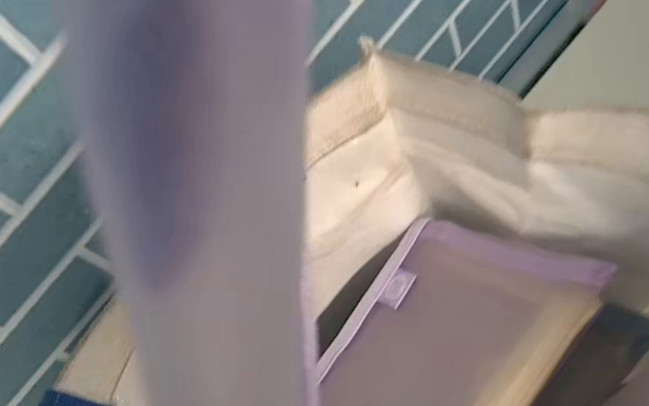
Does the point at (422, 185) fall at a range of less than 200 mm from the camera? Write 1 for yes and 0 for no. 0
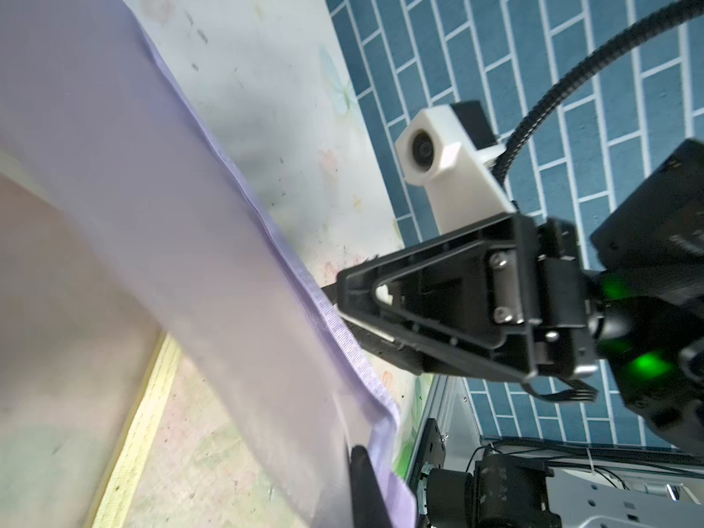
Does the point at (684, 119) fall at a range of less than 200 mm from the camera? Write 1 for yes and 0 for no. 0
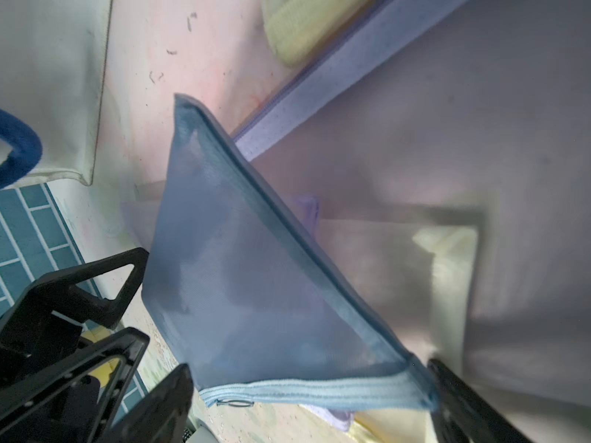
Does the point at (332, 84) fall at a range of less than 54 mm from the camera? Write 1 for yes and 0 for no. 0
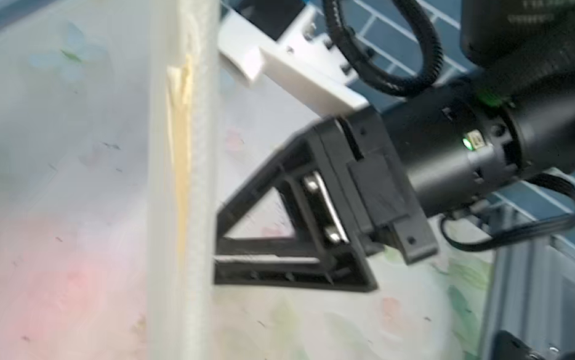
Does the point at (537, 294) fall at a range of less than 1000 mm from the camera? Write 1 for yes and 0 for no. 1
